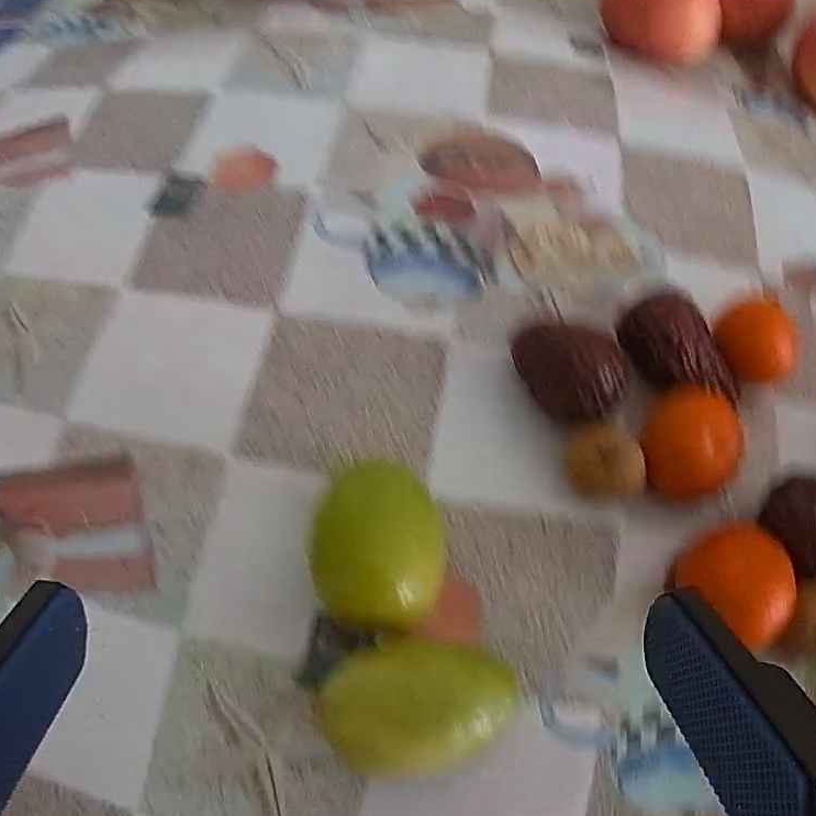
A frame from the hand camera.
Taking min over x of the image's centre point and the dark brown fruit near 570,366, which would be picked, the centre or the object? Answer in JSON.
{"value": "the centre"}
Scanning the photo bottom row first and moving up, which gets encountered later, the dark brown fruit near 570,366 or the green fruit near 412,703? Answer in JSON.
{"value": "the dark brown fruit"}
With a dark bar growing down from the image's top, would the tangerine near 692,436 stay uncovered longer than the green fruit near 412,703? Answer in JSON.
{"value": "no"}
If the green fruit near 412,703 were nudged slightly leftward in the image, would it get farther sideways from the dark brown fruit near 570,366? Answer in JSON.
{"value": "yes"}
